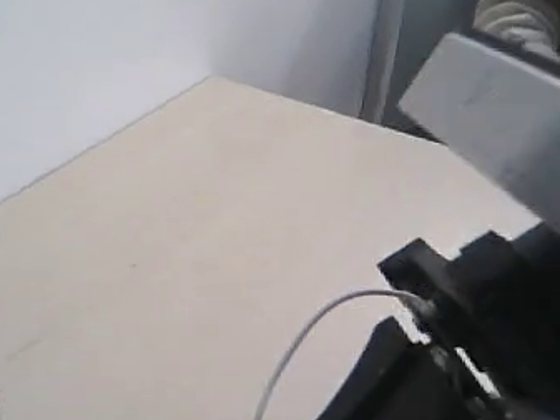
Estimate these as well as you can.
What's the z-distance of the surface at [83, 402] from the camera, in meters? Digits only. 0.517
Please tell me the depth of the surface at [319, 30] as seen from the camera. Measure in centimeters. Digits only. 119.4
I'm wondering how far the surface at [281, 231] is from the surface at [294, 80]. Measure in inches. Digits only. 20.3
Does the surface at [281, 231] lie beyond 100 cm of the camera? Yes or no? no
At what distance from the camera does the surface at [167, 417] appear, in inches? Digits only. 20.2
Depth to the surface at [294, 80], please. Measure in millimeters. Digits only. 1178
